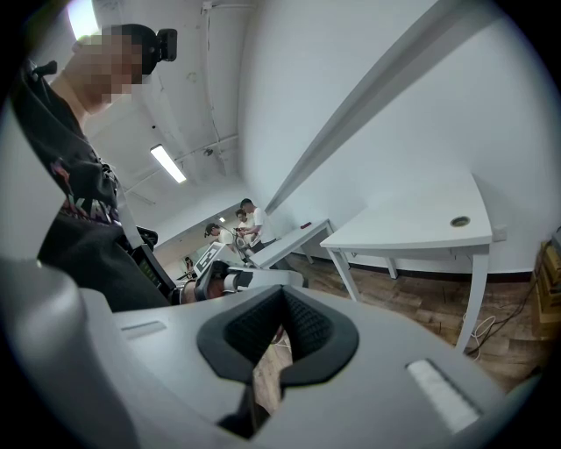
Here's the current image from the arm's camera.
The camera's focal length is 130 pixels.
1. Which object lies further away from the lens, point x=223, y=145 or point x=171, y=255?
point x=171, y=255
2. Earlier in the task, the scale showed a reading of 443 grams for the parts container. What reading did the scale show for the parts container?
443 grams
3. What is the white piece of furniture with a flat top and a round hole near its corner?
A table or desk
4. How far off is the ceiling light strip at x=166, y=164 from whoever took this picture? Round it.
~1.7 metres
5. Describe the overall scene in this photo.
A wide, fisheye-like view shows a room with pale walls, a wood-look floor and white furniture along one side. A person in dark clothing with a device on their head stands close by on the left, and a few people in white tops are gathered in the background. Part of a grey and black gripper fills the foreground.
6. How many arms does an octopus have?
An octopus has eight arms.
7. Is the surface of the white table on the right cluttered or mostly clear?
Mostly clear
